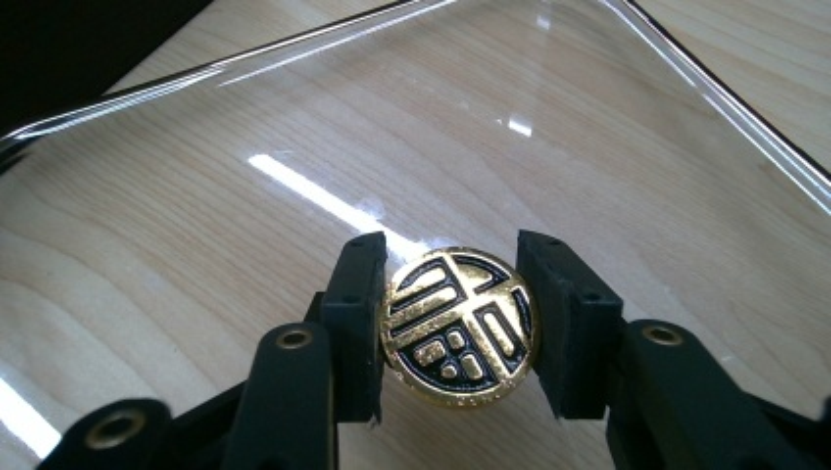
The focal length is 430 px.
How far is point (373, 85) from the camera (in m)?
0.165
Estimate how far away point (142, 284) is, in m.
0.135
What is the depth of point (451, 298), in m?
0.085
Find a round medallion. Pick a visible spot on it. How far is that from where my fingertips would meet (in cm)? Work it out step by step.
Where the fingertips would meet: pixel (448, 259), depth ≈ 11.2 cm
Round medallion: pixel (457, 318), depth ≈ 8.3 cm
Forward = object depth − fingertip depth = 8.3 − 11.2 = -2.9 cm
Right of the fingertips ≈ -0.1 cm
Down from the fingertips ≈ 1.0 cm
Total distance = √(forward² + right² + down²) = √((-2.9)² + (-0.1)² + 1.0²) = 3.1 cm
